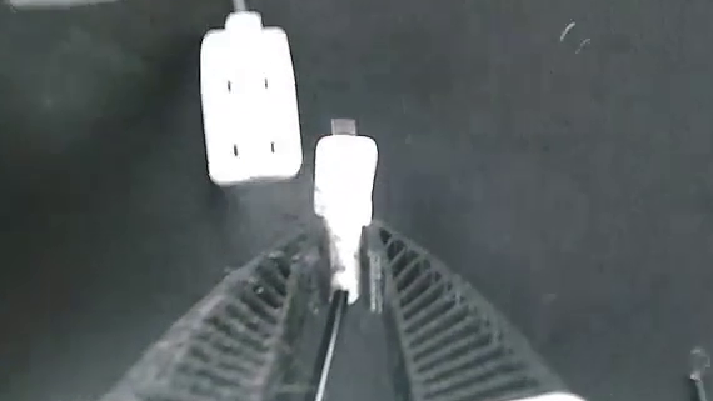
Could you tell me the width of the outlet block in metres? 0.030 m
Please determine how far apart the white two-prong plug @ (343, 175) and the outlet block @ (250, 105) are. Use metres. 0.068 m
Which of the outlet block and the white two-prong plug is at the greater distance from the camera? the outlet block
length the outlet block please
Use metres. 0.060 m
